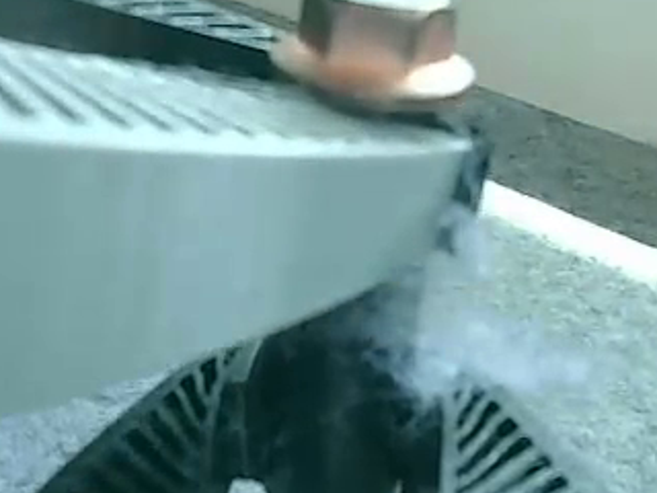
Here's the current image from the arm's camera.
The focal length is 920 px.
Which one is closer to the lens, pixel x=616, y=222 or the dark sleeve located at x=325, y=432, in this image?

the dark sleeve located at x=325, y=432

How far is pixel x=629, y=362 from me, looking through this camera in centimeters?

33.8 cm

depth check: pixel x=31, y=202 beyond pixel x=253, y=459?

no

